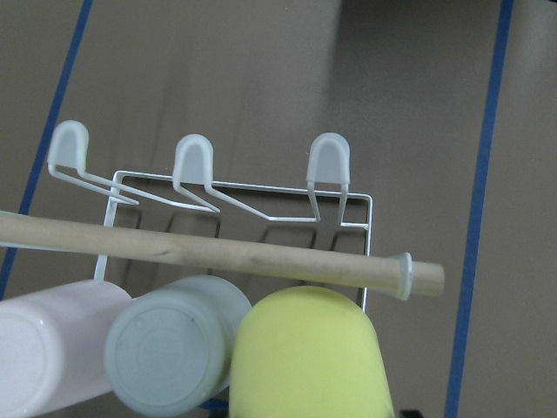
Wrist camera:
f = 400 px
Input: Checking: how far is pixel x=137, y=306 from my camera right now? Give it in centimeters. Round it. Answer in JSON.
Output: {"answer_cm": 19}
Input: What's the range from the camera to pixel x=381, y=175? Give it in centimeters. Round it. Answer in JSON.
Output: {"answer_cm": 35}
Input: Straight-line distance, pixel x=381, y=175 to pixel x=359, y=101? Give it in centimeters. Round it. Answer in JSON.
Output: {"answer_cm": 7}
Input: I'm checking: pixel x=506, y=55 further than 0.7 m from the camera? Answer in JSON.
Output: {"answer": false}
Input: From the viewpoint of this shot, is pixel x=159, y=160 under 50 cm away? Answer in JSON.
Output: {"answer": true}
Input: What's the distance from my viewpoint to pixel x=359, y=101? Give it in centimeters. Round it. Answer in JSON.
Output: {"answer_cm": 36}
